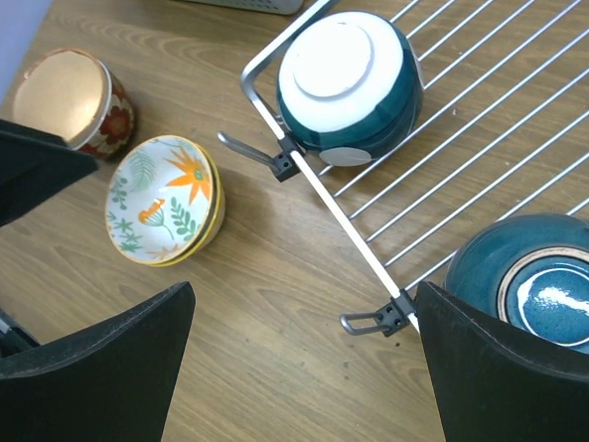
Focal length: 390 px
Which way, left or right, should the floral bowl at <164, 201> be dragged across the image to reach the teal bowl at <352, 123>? Right
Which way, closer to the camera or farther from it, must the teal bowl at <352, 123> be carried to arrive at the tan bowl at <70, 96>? Farther
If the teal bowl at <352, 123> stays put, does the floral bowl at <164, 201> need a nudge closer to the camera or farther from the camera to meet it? Closer
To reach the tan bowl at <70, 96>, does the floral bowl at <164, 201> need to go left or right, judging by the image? Left
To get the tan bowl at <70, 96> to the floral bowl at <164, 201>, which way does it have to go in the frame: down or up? Down
